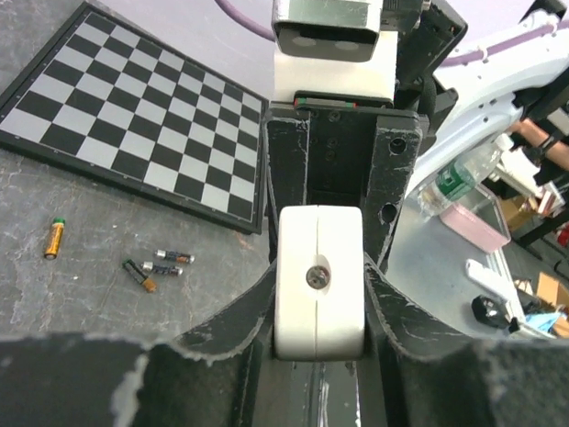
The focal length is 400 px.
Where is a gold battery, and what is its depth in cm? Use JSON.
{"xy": [58, 224], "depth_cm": 38.9}
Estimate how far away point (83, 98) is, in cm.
48.0
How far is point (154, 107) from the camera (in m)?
0.545
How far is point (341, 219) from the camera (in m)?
0.098
